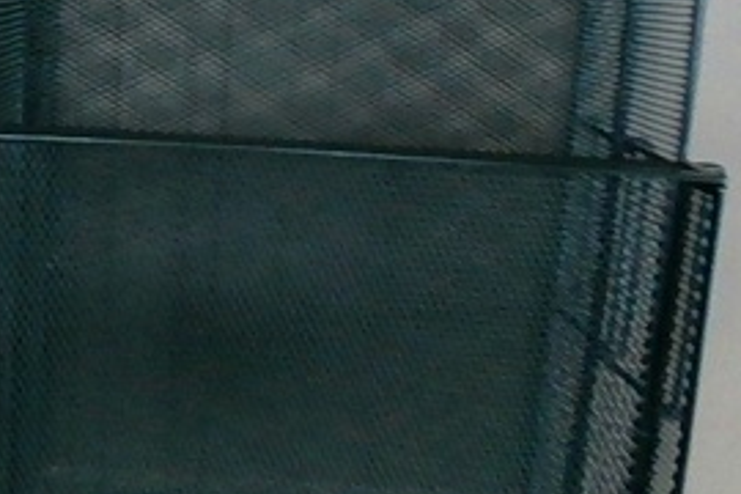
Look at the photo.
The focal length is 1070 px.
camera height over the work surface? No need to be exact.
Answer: It's 48cm up.
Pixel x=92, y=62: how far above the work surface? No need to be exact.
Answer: It's 0cm up.
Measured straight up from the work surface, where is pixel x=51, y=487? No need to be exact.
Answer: It's 2cm up.
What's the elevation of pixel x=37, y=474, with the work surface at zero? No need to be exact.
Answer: Its height is 2cm.
